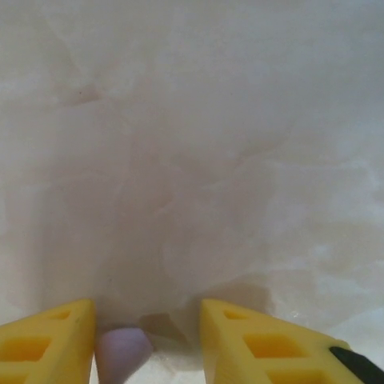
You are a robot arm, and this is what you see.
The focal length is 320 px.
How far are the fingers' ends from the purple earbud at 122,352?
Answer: Approx. 1.4 centimeters
